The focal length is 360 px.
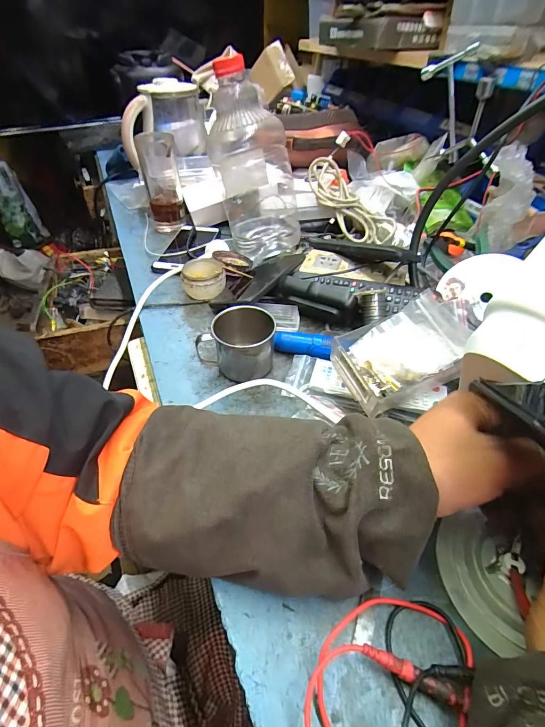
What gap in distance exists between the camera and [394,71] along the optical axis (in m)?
0.674

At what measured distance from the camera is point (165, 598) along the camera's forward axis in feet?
1.527

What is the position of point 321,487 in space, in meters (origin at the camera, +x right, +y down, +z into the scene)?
(0.031, 0.078, 0.225)

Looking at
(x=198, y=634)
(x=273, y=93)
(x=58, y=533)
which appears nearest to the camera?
(x=58, y=533)

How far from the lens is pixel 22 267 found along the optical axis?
1578 millimetres

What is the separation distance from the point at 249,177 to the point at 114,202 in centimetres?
37.5

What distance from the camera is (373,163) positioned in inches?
29.44

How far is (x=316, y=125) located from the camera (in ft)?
2.211

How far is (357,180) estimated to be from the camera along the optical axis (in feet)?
2.255

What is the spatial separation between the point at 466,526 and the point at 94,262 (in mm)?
827

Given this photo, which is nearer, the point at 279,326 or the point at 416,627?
the point at 416,627

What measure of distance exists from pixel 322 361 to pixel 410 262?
200mm

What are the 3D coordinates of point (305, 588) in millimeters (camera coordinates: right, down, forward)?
(21, 146, 233)

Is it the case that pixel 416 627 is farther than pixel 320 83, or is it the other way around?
pixel 320 83

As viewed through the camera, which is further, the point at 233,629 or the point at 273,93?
the point at 273,93

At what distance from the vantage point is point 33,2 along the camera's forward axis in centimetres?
137.0

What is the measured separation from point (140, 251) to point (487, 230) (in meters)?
0.566

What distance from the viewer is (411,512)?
0.685ft

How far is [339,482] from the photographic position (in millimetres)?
226

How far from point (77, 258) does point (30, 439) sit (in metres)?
0.743

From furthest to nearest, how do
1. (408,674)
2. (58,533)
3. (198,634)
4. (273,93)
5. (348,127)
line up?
1. (273,93)
2. (348,127)
3. (198,634)
4. (58,533)
5. (408,674)

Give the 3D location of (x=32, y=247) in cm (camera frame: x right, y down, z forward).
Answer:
(-113.3, -54.5, 169.2)

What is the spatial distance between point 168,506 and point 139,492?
2.2cm
